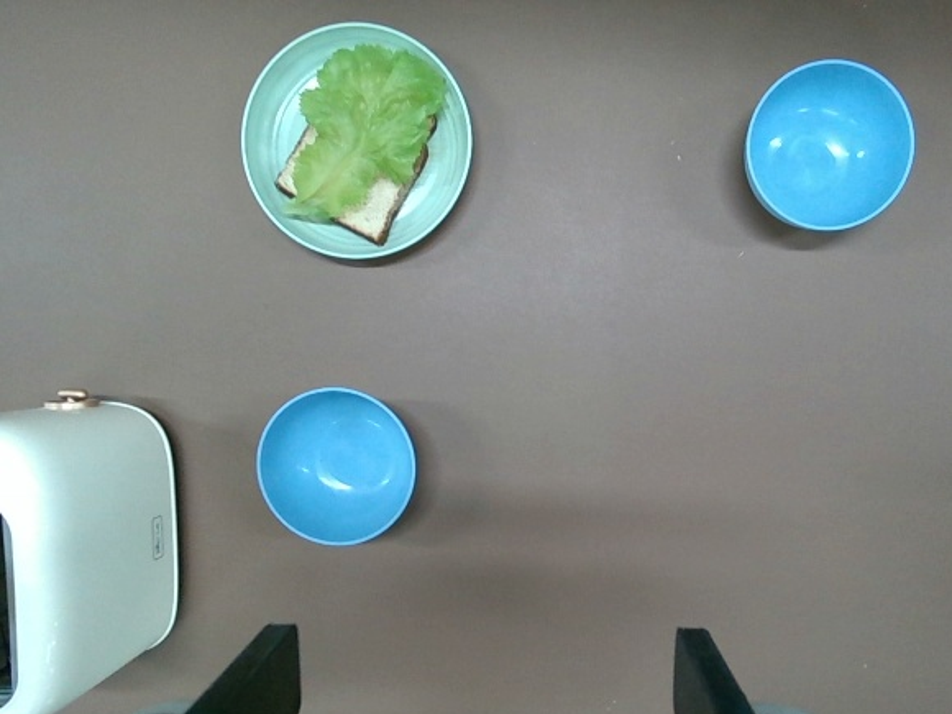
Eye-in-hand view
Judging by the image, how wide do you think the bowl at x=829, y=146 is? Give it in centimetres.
13.0 centimetres
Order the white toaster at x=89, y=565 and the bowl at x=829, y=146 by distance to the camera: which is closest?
the white toaster
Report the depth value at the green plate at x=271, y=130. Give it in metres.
0.556 metres
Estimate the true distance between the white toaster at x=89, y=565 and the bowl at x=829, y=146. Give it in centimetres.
69.0 centimetres
